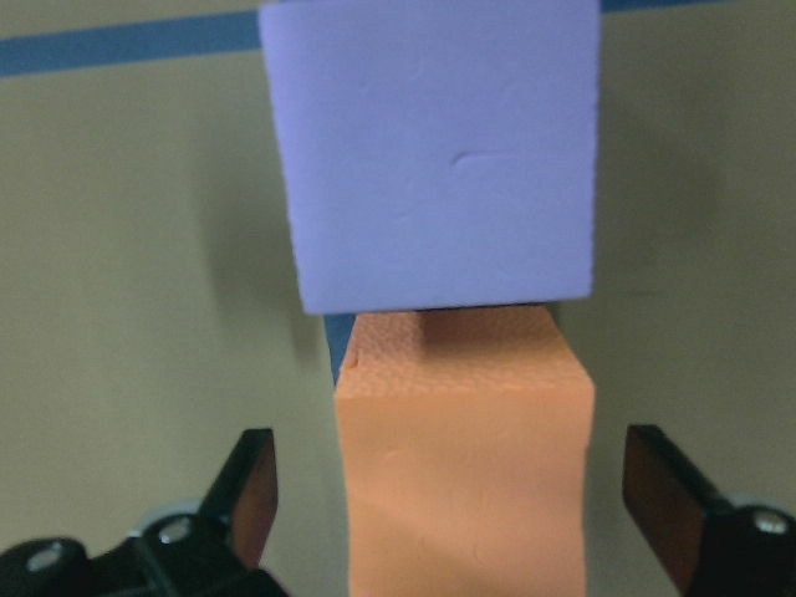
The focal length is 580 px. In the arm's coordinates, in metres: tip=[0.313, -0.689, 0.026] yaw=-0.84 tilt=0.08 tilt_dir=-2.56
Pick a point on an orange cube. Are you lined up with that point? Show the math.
Orange cube: pixel (467, 473)
Where the gripper would land: (450, 437)
Error right in the image ≈ 0.003 m
Error up in the image ≈ 0.009 m, ignoring height (the point only appears below the landing spot because of the viewpoint)
Image right, in the arm's axes = (cos(yaw), sin(yaw)) = (cos(-0.84), sin(-0.84)) = (0.667, -0.745)
Image up, in the arm's axes = (-sin(yaw), cos(yaw)) = (0.745, 0.667)
Move = error right * image right + error up * image up = 0.003 * (0.667, -0.745) + 0.009 * (0.745, 0.667) = (0.009, 0.004) m
New position = tip + move = (0.313, -0.689) + (0.009, 0.004) = (0.322, -0.685) m
Length of the move = sqrt(0.009^2 + 0.004^2) = 0.010 m
Lined up (within 0.02 m)? 0.010 < 0.02, so yes
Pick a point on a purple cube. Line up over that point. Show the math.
Purple cube: pixel (435, 149)
Where the gripper would land: (450, 437)
Error right in the image ≈ -0.003 m
Error up in the image ≈ 0.078 m
Image right, in the arm's axes = (cos(yaw), sin(yaw)) = (cos(-0.84), sin(-0.84)) = (0.667, -0.745)
Image up, in the arm's axes = (-sin(yaw), cos(yaw)) = (0.745, 0.667)
Move = error right * image right + error up * image up = -0.003 * (0.667, -0.745) + 0.078 * (0.745, 0.667) = (0.056, 0.054) m
New position = tip + move = (0.313, -0.689) + (0.056, 0.054) = (0.369, -0.635) m
Length of the move = sqrt(0.056^2 + 0.054^2) = 0.078 m
Lined up to begin with (within 0.02 m)? 0.078 >= 0.02, so no
